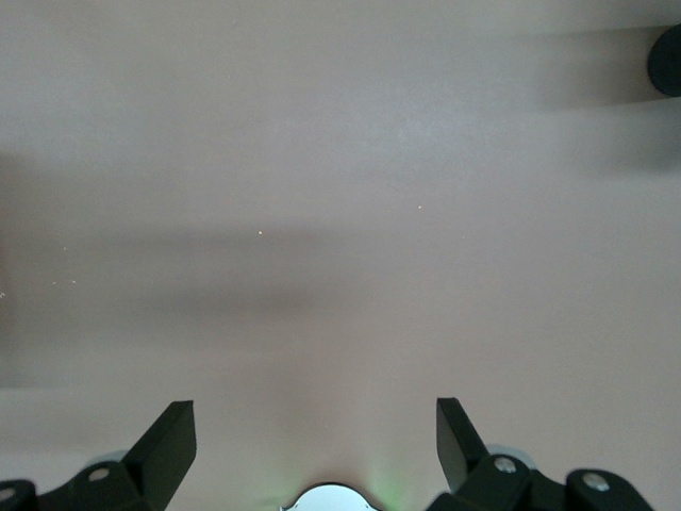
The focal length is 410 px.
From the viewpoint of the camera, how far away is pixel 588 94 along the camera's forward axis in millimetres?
577

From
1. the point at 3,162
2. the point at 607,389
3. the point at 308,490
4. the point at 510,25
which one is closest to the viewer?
the point at 510,25

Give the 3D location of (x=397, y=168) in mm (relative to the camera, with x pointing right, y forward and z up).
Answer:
(80, 606, 130)

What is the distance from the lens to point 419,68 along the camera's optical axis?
576 millimetres

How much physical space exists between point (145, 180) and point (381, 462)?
603mm

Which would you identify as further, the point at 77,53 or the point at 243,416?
the point at 243,416

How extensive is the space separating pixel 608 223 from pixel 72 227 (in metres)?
0.820

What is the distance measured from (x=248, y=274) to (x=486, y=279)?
14.60 inches

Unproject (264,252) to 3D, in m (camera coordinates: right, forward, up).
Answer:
(-0.122, 0.637, 0.007)

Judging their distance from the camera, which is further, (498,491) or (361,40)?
(361,40)

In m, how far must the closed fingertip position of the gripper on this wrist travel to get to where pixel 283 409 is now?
0.571

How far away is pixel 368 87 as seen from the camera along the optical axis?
58.3cm

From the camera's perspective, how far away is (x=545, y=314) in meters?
0.646

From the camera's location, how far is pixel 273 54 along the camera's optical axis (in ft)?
1.895

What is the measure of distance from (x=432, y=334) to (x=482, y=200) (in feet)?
0.731

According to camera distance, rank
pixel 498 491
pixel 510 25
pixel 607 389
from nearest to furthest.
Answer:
pixel 498 491, pixel 510 25, pixel 607 389

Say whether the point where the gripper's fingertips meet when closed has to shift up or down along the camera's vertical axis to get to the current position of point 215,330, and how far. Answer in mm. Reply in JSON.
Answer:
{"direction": "down", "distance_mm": 59}

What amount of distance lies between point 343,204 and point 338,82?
17.4cm

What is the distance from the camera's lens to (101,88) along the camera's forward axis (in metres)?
0.592

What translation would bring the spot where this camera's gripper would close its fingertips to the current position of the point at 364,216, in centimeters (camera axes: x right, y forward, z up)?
(4.3, 45.8, 12.1)

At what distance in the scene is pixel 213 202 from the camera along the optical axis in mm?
623

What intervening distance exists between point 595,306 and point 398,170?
37.6 centimetres

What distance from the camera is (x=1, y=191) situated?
2.058 feet

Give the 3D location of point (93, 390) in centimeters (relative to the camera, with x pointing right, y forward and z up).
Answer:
(-42.5, 69.4, -22.6)

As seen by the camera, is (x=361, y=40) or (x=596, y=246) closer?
(x=361, y=40)

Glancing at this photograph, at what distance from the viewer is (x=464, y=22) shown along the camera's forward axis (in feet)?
1.846

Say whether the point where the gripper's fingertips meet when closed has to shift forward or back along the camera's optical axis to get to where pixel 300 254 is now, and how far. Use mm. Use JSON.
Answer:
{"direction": "forward", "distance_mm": 472}
